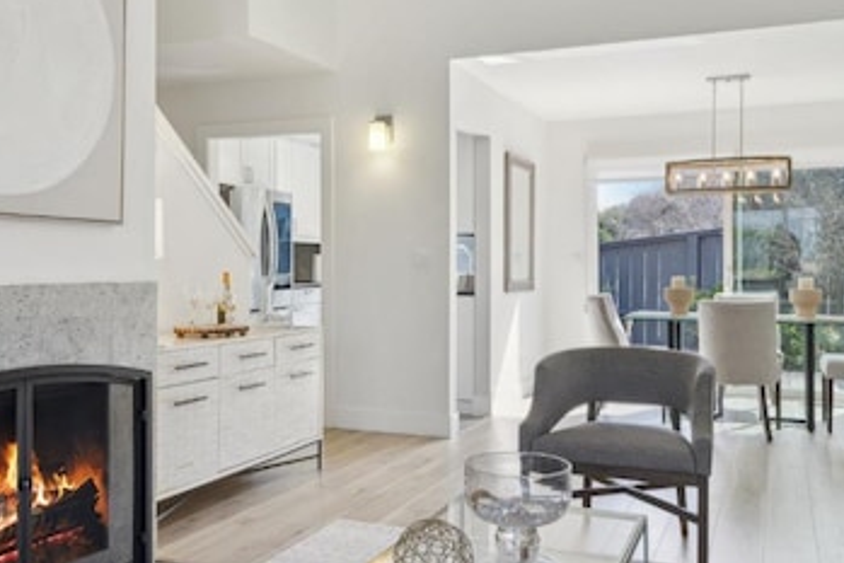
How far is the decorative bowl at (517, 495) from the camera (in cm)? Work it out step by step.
Opposite edges: (464, 491), (571, 491)
Real size ≈ 25.1 cm
Size in pixels = 571 − 464 = 107 px
Focal length ≈ 870 px
Depth = focal length × real size ÷ size in pixels = 870 × 25.1 ÷ 107 = 204.1 cm
